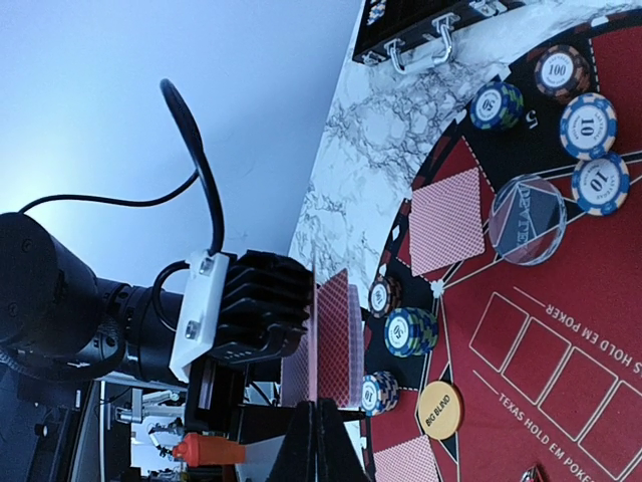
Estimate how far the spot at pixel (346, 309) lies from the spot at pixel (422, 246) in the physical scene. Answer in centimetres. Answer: 16.8 cm
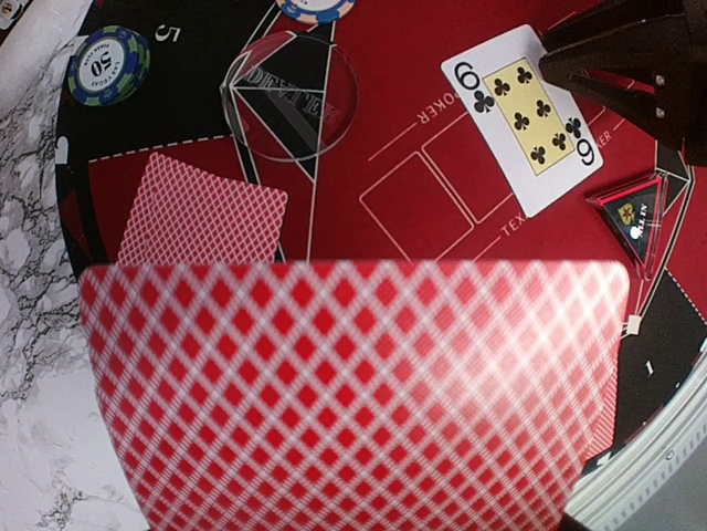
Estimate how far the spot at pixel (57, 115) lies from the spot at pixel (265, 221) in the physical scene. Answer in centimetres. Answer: 13.3 cm
